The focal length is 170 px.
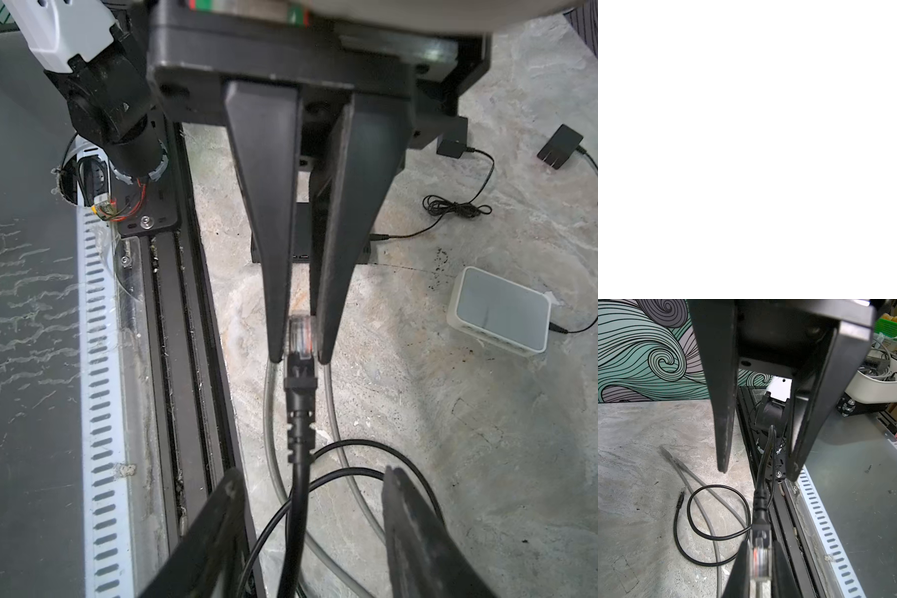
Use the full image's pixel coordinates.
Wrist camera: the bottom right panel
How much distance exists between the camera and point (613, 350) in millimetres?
527

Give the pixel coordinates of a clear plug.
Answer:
[761,560]

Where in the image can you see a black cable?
(762, 464)

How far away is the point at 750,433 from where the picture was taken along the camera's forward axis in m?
0.508

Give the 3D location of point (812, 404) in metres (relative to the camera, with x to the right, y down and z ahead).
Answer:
(0.034, -0.021, 0.086)

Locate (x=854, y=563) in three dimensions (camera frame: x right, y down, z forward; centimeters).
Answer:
(20.5, 20.5, 30.2)

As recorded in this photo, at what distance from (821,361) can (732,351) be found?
45 millimetres

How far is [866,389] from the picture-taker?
1.615 feet

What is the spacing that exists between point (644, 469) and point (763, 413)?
30.2 centimetres

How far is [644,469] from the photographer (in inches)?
16.19

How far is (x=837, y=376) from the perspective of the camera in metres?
0.080

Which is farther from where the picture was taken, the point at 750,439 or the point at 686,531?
the point at 750,439

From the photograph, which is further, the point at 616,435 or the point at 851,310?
the point at 616,435

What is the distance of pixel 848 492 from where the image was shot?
39.9 centimetres

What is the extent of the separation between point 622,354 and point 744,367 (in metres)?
0.595

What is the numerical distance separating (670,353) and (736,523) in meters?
0.528

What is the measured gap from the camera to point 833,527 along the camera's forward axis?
343 mm

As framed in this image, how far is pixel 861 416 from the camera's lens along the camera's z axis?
1.985ft

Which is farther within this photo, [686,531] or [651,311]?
[651,311]
